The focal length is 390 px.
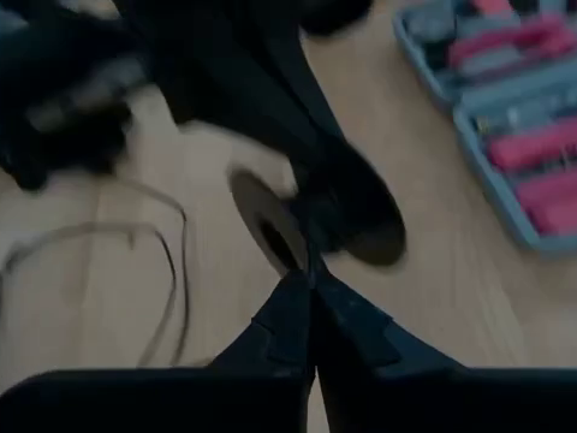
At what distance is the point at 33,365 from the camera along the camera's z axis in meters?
0.290

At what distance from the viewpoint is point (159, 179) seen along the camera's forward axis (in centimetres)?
35.3

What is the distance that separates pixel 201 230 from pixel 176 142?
0.343ft

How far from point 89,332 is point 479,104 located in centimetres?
33.7

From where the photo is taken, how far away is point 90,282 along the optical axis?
315 millimetres

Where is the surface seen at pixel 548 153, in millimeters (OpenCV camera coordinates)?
(171, -42, 263)

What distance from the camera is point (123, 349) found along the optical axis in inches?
11.04

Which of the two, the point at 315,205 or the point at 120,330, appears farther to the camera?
the point at 120,330

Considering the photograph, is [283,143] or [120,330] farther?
[120,330]

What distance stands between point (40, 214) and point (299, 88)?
0.330 metres

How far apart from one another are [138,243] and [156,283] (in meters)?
0.043

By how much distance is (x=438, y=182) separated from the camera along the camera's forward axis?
294 mm

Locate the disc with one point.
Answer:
[271, 231]

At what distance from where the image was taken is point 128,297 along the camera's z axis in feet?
0.987

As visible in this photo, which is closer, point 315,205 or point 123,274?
point 315,205

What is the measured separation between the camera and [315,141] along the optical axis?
140mm

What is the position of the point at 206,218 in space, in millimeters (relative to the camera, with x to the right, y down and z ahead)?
(-68, 2, 321)

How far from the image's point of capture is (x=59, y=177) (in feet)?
1.253
